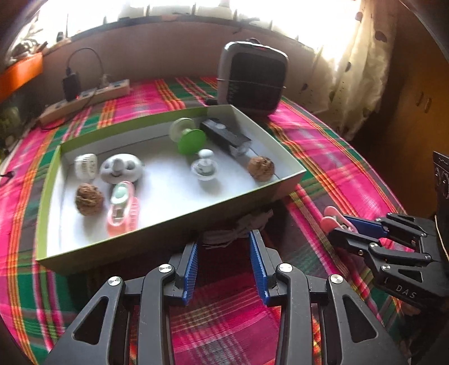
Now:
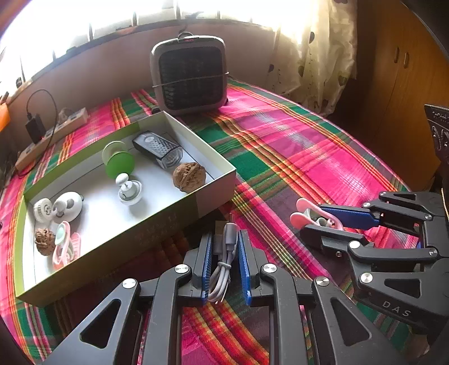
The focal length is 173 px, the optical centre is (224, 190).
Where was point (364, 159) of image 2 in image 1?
[378, 186]
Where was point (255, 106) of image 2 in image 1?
[297, 121]
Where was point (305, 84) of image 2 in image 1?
[332, 109]
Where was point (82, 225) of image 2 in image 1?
[141, 190]
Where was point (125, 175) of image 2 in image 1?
[210, 152]
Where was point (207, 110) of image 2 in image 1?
[260, 115]
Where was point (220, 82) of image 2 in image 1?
[278, 94]
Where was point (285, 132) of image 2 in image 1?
[323, 151]
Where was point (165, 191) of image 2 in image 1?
[235, 175]
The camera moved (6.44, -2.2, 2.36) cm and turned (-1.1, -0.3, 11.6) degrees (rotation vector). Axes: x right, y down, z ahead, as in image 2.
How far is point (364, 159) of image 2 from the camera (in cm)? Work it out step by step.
Match in image 1: (378, 186)
Lens distortion: too large to triangulate
Depth ≈ 20.7 cm
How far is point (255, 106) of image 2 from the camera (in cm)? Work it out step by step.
Match in image 1: (297, 121)
Lens distortion: too large to triangulate
Depth ≈ 29.3 cm
